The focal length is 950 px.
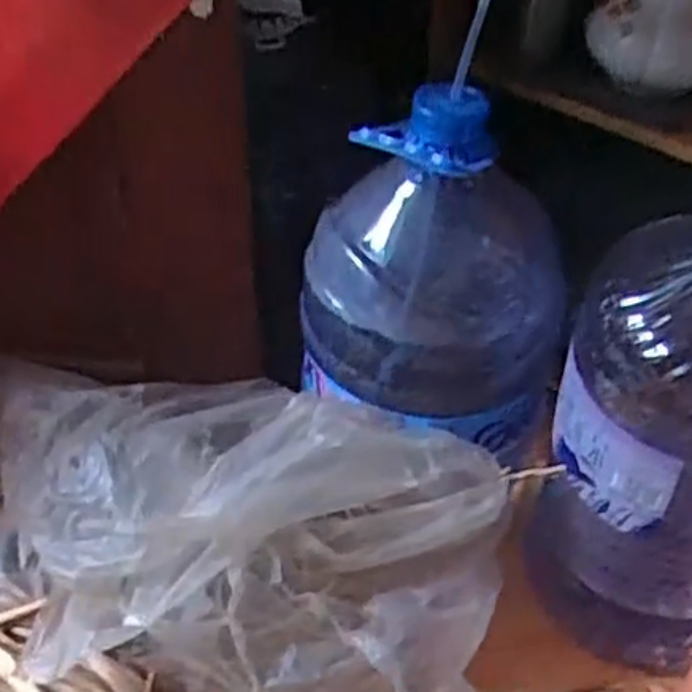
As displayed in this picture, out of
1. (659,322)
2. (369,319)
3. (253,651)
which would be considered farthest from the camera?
(369,319)

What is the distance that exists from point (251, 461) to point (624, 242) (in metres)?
0.36

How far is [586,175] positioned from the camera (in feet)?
2.63

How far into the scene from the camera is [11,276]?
0.96 m

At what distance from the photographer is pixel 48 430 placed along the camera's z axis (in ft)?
2.79

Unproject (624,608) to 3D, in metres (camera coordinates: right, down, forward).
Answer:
(0.245, 0.231, 0.821)

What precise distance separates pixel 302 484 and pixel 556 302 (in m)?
0.27

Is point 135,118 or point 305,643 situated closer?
point 305,643

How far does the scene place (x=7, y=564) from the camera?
0.85 meters

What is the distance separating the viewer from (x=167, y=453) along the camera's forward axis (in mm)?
788

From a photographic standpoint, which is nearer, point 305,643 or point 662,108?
point 305,643

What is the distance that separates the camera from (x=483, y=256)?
0.80m

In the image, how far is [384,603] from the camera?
29.87 inches

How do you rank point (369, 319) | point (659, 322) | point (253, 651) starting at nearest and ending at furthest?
point (659, 322) → point (253, 651) → point (369, 319)

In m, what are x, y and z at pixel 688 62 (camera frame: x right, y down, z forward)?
(0.303, -0.251, 0.822)

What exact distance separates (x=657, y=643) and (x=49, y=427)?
568 mm

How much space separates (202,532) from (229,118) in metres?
0.38

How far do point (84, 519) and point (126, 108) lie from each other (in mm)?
338

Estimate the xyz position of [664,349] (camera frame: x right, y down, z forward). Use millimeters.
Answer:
(225, 3, 656)

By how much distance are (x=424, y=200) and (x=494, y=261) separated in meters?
0.09

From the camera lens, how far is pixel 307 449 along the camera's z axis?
0.76 metres

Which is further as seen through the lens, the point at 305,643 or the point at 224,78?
the point at 224,78

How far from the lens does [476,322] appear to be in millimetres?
803
